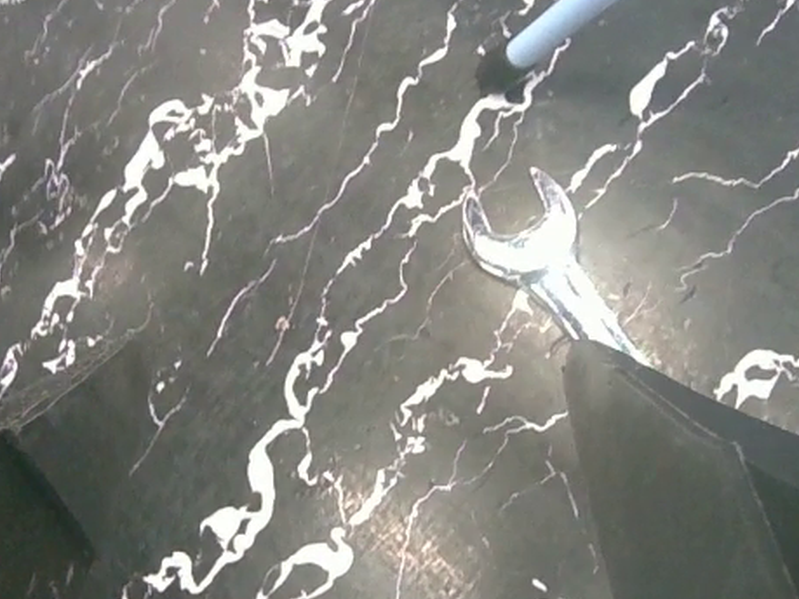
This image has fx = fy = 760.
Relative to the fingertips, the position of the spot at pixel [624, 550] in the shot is lower.
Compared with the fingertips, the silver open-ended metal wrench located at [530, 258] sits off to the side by 7.2 cm right.
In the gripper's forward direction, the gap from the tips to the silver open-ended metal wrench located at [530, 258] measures 11.9 cm.
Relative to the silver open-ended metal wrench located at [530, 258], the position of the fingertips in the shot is lower.
